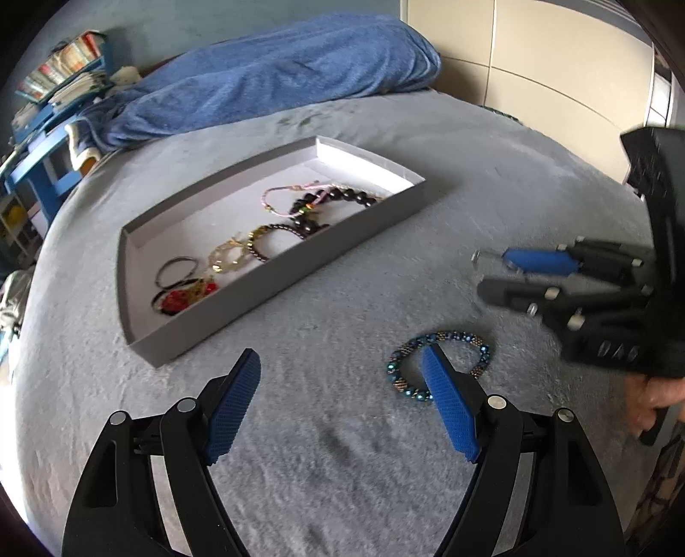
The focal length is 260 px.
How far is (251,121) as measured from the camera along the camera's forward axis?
1.988 feet

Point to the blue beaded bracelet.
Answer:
[441, 336]

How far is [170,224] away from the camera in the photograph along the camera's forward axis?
266 millimetres

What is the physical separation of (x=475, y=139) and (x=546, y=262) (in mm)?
431

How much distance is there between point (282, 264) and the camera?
180 mm

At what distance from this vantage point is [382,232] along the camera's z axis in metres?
0.240

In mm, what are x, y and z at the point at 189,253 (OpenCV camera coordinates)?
(-155, -31, 235)

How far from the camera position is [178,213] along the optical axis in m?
0.267

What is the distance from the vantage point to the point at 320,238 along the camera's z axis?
18.8cm

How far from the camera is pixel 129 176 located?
423 mm

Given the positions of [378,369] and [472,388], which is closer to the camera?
[472,388]

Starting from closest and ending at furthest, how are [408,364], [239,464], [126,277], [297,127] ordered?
[239,464], [408,364], [126,277], [297,127]

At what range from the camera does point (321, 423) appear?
0.447ft

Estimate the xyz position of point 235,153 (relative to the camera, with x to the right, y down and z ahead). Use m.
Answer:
(-0.190, -0.230, 0.400)

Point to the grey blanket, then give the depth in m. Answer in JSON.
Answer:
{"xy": [342, 471], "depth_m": 0.117}

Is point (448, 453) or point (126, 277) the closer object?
point (448, 453)

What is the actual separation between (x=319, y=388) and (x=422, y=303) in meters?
0.095

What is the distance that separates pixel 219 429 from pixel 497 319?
190 millimetres

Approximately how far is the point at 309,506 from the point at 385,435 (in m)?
0.060
